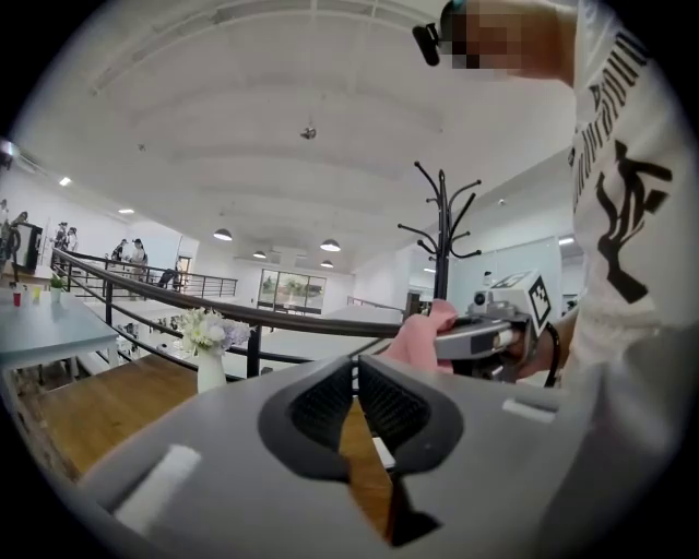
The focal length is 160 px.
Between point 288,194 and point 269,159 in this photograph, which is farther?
point 288,194

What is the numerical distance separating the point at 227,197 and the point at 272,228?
1.711 metres

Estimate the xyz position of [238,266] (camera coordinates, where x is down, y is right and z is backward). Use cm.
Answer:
(-51.8, -468.7, -598.5)

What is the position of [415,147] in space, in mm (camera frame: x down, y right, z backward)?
(-2105, 1004, -2122)

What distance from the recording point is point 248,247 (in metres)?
5.618

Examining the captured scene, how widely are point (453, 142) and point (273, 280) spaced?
670.2 centimetres

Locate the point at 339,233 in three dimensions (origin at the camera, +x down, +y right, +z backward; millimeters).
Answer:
(-1470, -426, -5080)

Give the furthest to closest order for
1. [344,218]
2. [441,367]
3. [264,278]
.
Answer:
[264,278], [344,218], [441,367]

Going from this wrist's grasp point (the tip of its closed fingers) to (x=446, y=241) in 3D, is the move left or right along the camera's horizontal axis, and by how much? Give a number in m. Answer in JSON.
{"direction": "right", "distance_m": 0.330}

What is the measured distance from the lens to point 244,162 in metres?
2.568

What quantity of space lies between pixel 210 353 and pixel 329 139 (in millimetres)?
3057

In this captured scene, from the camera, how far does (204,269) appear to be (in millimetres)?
4339

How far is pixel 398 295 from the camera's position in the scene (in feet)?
10.825

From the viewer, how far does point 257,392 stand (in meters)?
0.061

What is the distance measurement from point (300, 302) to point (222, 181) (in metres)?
4.853

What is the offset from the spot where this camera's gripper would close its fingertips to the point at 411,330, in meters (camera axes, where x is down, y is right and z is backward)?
(-0.003, 0.050, -0.044)

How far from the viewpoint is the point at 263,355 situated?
741 millimetres

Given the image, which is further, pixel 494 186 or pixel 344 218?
pixel 344 218

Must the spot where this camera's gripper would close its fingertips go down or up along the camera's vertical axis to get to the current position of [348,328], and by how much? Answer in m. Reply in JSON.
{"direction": "down", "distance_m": 0.189}

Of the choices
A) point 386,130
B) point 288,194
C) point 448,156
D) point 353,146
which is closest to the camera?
point 448,156

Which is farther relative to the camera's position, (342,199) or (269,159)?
(342,199)

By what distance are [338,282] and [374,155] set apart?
4.943m

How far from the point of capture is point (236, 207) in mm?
3929

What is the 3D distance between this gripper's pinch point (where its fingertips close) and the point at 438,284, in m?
0.530

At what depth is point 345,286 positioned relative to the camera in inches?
264.38

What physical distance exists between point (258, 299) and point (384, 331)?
6581 millimetres

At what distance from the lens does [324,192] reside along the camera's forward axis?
11.609ft
